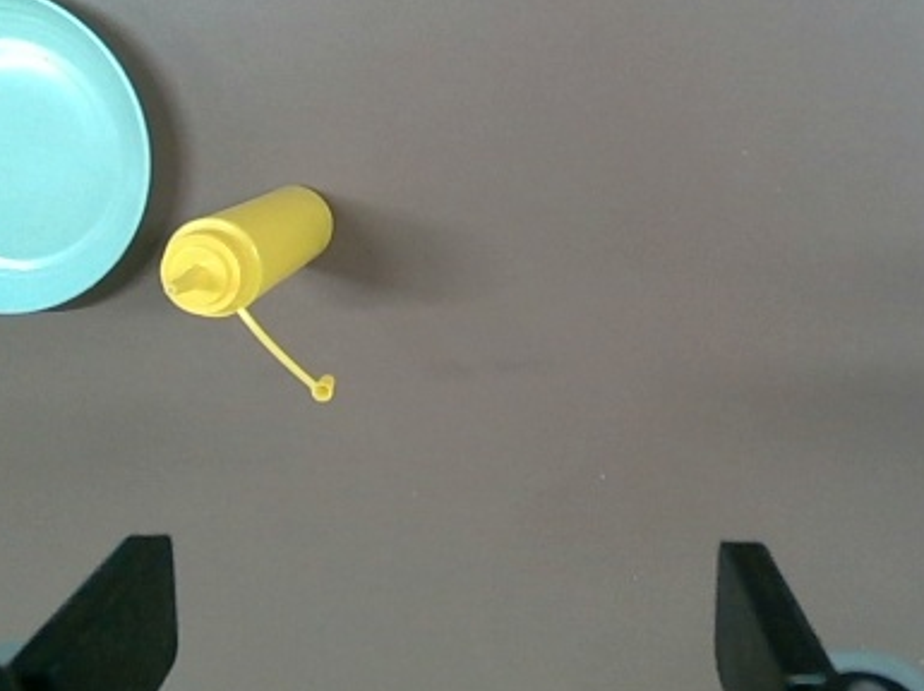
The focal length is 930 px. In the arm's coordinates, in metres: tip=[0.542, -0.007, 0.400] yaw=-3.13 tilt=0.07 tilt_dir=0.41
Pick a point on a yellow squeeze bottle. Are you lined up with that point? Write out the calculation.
Yellow squeeze bottle: pixel (238, 250)
Going straight down, the gripper lands at: (536, 227)
Gap right in the image ≈ -0.132 m
Gap up in the image ≈ 0.011 m (measured parallel to the ground, though from here the point appears below the landing spot)
Image right, in the arm's axes = (cos(yaw), sin(yaw)) = (cos(-3.13), sin(-3.13)) = (-1.000, -0.012)
Image up, in the arm's axes = (-sin(yaw), cos(yaw)) = (0.012, -1.000)
Move = gap right × image right + gap up × image up = -0.132 × (-1.000, -0.012) + 0.011 × (0.012, -1.000) = (0.132, -0.009) m
Goal = tip + move = (0.542, -0.007) + (0.132, -0.009) = (0.674, -0.016) m
Length of the move = √(0.132² + (-0.009)²) = 0.132 m
Lined up (within 0.02 m)? 0.132 ≥ 0.02, so no
